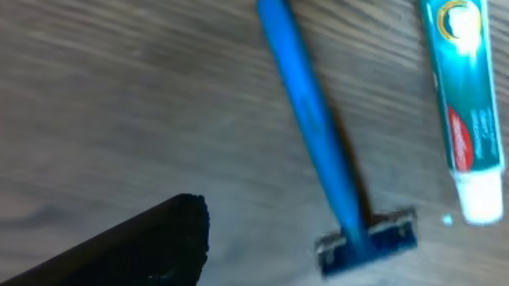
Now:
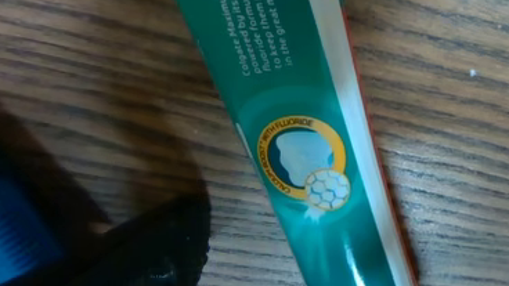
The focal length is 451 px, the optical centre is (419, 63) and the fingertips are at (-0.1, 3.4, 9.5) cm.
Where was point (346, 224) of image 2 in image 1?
[476, 59]
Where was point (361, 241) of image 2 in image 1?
[481, 70]
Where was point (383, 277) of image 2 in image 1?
[488, 93]
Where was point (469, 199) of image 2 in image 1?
out of view
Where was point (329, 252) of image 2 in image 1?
[465, 72]
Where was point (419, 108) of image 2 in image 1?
[506, 21]
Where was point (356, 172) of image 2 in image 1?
[483, 33]
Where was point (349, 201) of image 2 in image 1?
[478, 47]
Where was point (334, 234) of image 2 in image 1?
[469, 62]
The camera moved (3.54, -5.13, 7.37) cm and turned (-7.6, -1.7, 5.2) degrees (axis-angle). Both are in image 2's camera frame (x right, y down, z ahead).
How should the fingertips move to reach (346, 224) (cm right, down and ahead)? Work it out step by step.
In image 1: (476, 59)
Lens distortion: small
With the camera's turn undone = (476, 59) rotated by (7.6, 1.7, -5.2) degrees = (487, -7)
Disparity in y = -7 - 224 = -231 px
Pixels from centre = -7 - 63 = -70 px
Depth = (focal length * move down - pixels from centre * move ahead) / disparity = (451 * (-5.13) - (-70) * 7.37) / (-231) = (-2313.63 - (-515.9)) / (-231) = -1797.73 / (-231) = 7.8 cm
Right of the camera = (x - centre x) * depth / focal length = (346 - 419) * 7.8 / 451 = -1.3 cm
Down from the camera = (y - centre y) * depth / focal length = (224 - 63) * 7.8 / 451 = 2.8 cm
Offset = (right, down, depth) - fingertips = (-1.3, 2.8, 7.8) - (-0.1, 3.4, 9.5) = (-1.2, -0.6, -1.7) cm
Would the fingertips close on that exact spot? maybe
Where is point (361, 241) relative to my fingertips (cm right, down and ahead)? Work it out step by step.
In image 1: (481, 70)
Lens distortion: small
With the camera's turn undone = (481, 70) rotated by (7.6, 1.7, -5.2) degrees = (493, 4)
Disparity in y = 4 - 241 = -237 px
Pixels from centre = 4 - 63 = -59 px
Depth = (focal length * move down - pixels from centre * move ahead) / disparity = (451 * (-5.13) - (-59) * 7.37) / (-237) = (-2313.63 - (-434.83)) / (-237) = -1878.8 / (-237) = 7.9 cm
Right of the camera = (x - centre x) * depth / focal length = (361 - 419) * 7.9 / 451 = -1.0 cm
Down from the camera = (y - centre y) * depth / focal length = (241 - 63) * 7.9 / 451 = 3.1 cm
Offset = (right, down, depth) - fingertips = (-1.0, 3.1, 7.9) - (-0.1, 3.4, 9.5) = (-0.9, -0.3, -1.6) cm
Would the fingertips close on that exact spot? yes
